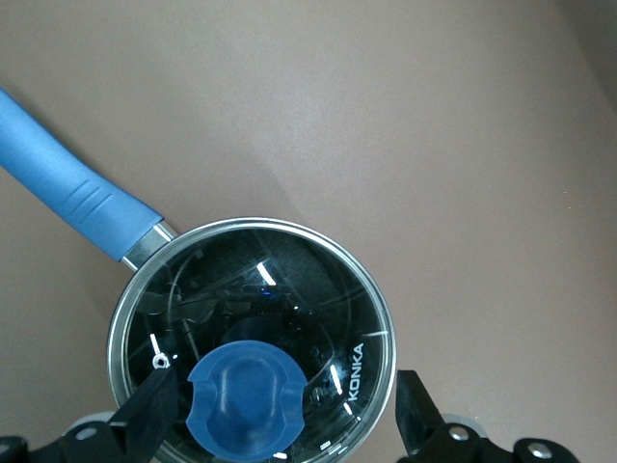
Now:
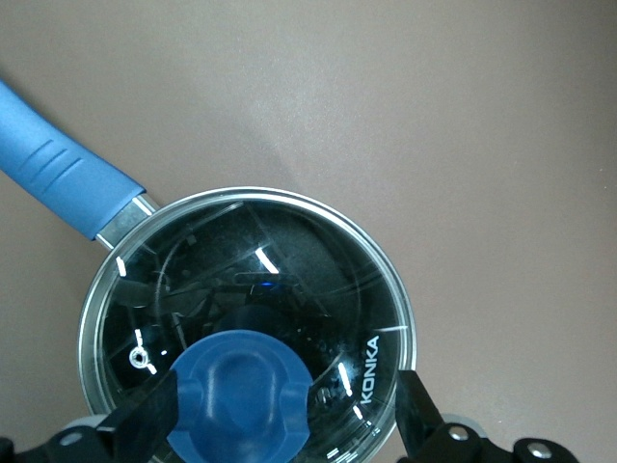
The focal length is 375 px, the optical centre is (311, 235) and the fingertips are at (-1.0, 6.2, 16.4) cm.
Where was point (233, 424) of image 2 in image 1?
[242, 417]
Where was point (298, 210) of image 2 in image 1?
[295, 236]
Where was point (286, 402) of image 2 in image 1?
[285, 399]
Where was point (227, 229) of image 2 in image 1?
[233, 246]
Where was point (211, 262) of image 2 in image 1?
[219, 275]
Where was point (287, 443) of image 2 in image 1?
[286, 432]
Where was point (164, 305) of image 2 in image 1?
[177, 312]
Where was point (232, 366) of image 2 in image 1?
[241, 370]
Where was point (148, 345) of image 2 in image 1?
[169, 352]
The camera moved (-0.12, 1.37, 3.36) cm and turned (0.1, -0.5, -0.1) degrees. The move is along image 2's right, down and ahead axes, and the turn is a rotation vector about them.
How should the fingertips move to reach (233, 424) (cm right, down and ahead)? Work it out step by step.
Match in image 1: (242, 417)
Lens distortion: small
Corrected for the turn = (242, 417) rotated by (-0.1, 0.5, 0.1) degrees = (245, 417)
Disparity in x = 245 − 233 = 12 px
Pixels from centre = 245 − 311 = -66 px
Depth = (focal length × move right − pixels from centre × move ahead) ÷ disparity = (375 × (-0.12) − (-66) × 3.36) ÷ 12 = (-45 − (-221.76)) ÷ 12 = 176.76 ÷ 12 = 14.7 cm
Right of the camera = (x − centre x) × depth ÷ focal length = (233 − 311) × 14.7 ÷ 375 = -3.1 cm
Down from the camera = (y − centre y) × depth ÷ focal length = (424 − 235) × 14.7 ÷ 375 = 7.4 cm
Offset = (right, down, depth) − fingertips = (-3.1, 7.4, 14.7) − (-1.0, 6.2, 16.4) = (-2.1, 1.2, -1.7) cm
If I closed now, would that point be between the fingertips? maybe
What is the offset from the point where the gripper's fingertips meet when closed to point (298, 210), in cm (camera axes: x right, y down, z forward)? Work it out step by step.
Match in image 1: (295, 236)
Lens distortion: small
Corrected for the turn = (295, 236) rotated by (-0.1, 0.5, 0.1) degrees = (298, 237)
Disparity in y = 237 − 210 = 27 px
Pixels from centre = 237 − 235 = 2 px
Depth = (focal length × move down − pixels from centre × move ahead) ÷ disparity = (375 × 1.37 − 2 × 3.36) ÷ 27 = (513.75 − 6.72) ÷ 27 = 507.03 ÷ 27 = 18.8 cm
Right of the camera = (x − centre x) × depth ÷ focal length = (298 − 311) × 18.8 ÷ 375 = -0.7 cm
Down from the camera = (y − centre y) × depth ÷ focal length = (210 − 235) × 18.8 ÷ 375 = -1.3 cm
Offset = (right, down, depth) − fingertips = (-0.7, -1.3, 18.8) − (-1.0, 6.2, 16.4) = (0.3, -7.5, 2.4) cm
If I closed now, would that point be between the fingertips? no
